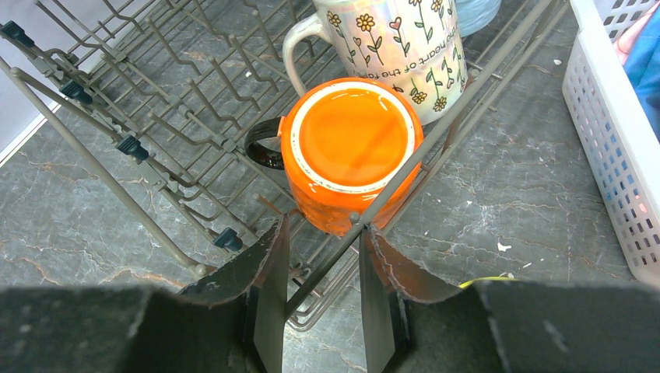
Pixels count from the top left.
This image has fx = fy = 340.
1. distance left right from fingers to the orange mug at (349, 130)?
1.4cm right.
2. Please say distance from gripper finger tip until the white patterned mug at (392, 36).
13.6cm.
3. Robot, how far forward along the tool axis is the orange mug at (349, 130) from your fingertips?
7.0cm.
